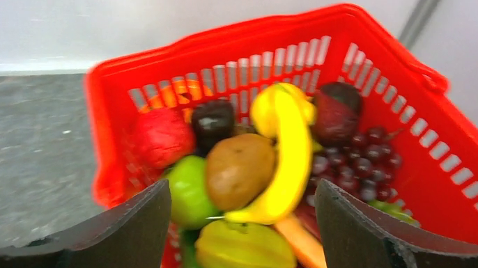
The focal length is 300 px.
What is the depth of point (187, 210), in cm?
30.5
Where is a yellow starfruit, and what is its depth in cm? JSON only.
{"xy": [243, 253], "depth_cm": 27.4}
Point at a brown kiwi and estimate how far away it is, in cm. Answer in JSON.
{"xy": [239, 170], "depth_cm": 28.1}
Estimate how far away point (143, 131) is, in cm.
31.4
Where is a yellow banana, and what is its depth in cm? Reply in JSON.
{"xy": [290, 161], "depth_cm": 29.3}
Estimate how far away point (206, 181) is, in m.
0.292
